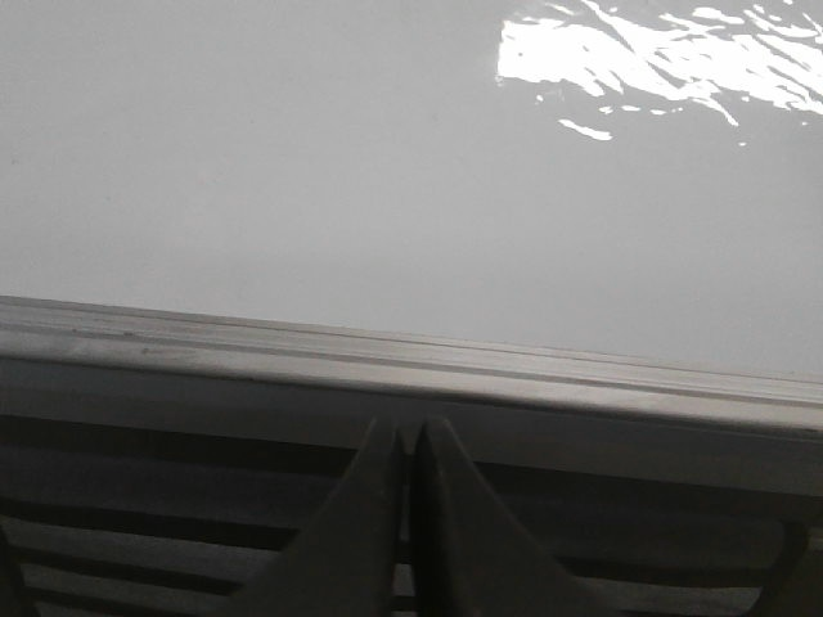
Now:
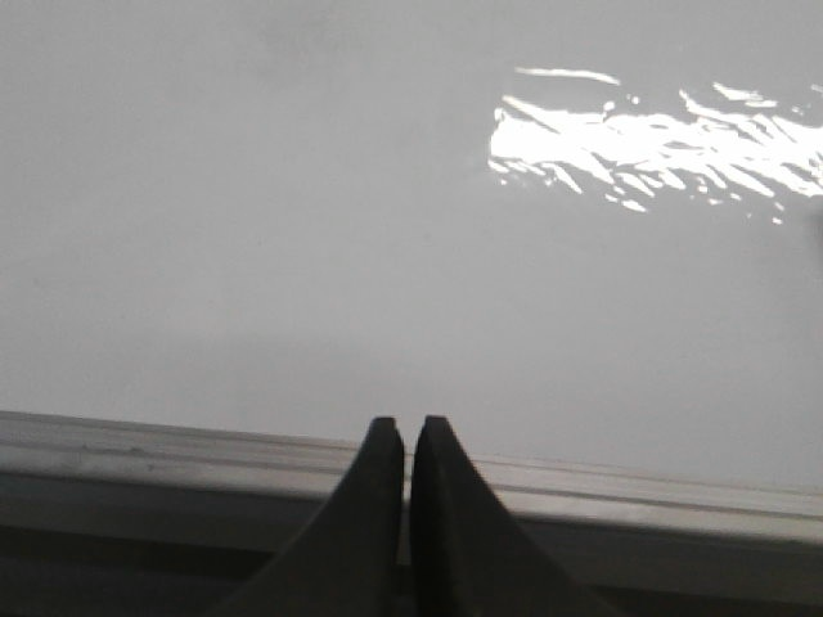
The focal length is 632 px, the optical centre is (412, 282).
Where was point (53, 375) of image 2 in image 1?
[39, 257]
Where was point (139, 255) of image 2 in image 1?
[126, 132]
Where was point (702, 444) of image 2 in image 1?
[714, 333]
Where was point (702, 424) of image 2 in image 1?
[715, 314]
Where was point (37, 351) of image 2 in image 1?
[22, 232]
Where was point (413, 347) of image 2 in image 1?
[418, 234]
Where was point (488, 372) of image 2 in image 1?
[495, 260]
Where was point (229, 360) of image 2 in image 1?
[225, 244]
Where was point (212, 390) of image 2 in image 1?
[208, 275]
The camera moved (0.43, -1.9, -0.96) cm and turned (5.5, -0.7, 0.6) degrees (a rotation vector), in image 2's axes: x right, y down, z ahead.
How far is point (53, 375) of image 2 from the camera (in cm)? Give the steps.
In image 1: (39, 257)
Lens distortion: small
Without the rotation = (39, 257) rotated by (-5.5, 0.7, -0.6) degrees = (49, 322)
Parallax in y = 322 - 375 = -53 px
Pixels from centre = 322 - 282 = 40 px
Depth = (focal length * move down - pixels from centre * move ahead) / parallax = (632 * (-1.9) - 40 * (-0.96)) / (-53) = (-1200.8 - (-38.4)) / (-53) = -1162.4 / (-53) = 21.9 cm
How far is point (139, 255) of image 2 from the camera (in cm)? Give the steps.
In image 1: (126, 132)
Lens distortion: small
Without the rotation = (126, 132) rotated by (-5.5, 0.7, -0.6) degrees = (139, 198)
Parallax in y = 198 - 255 = -57 px
Pixels from centre = 198 - 282 = -84 px
Depth = (focal length * move down - pixels from centre * move ahead) / parallax = (632 * (-1.9) - (-84) * (-0.96)) / (-57) = (-1200.8 - 80.64) / (-57) = -1281.44 / (-57) = 22.5 cm
